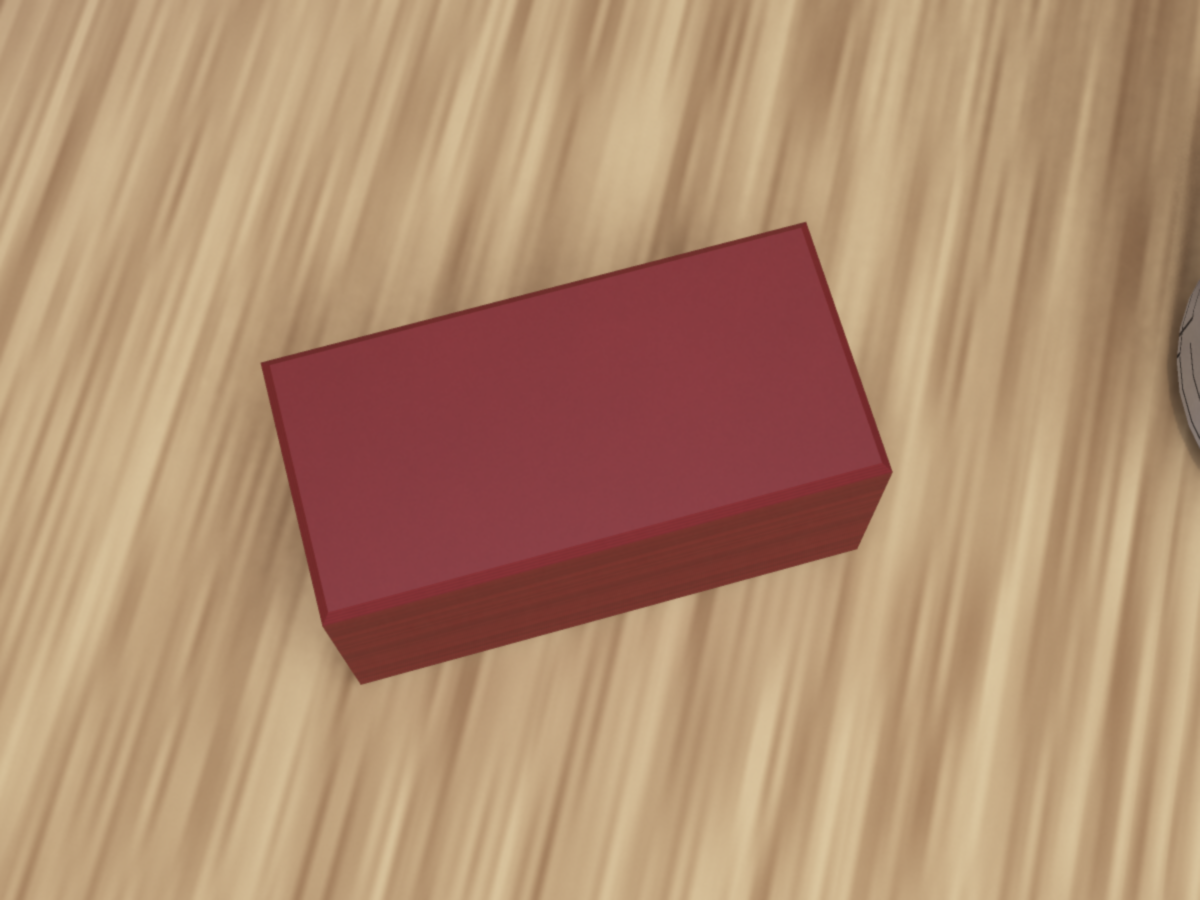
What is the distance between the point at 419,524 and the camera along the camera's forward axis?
0.806ft

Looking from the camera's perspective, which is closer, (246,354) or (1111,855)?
(1111,855)

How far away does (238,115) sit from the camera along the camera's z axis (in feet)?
1.023

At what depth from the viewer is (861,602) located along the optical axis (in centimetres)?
28.4

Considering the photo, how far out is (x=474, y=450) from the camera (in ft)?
0.816

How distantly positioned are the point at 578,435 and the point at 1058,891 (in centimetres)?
9.9

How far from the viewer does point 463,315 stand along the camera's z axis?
0.837 ft

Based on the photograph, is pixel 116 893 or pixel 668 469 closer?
pixel 668 469

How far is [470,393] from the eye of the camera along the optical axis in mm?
251

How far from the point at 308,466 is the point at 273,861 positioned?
0.064 m

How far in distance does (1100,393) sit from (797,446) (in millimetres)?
71

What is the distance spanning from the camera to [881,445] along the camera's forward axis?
250mm

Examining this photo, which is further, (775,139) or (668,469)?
(775,139)

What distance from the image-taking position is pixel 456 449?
249 millimetres

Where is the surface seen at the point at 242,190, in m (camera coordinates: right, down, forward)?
(-0.059, -0.043, 0.307)

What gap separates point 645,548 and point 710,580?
0.099 ft

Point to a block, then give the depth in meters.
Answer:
[576,452], 0.249 meters

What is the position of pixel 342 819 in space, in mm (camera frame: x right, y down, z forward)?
(-38, 55, 274)
